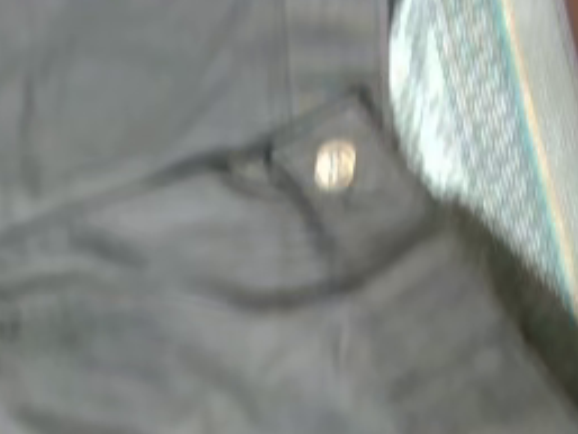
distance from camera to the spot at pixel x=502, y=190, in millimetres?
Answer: 275 millimetres
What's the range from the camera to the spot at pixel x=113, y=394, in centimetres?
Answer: 33.5 centimetres
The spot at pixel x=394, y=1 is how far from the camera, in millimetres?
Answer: 275 millimetres
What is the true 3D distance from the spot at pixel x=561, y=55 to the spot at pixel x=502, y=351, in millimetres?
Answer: 109 millimetres
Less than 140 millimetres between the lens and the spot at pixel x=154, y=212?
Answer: nope
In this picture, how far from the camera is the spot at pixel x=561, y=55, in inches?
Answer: 10.4 inches
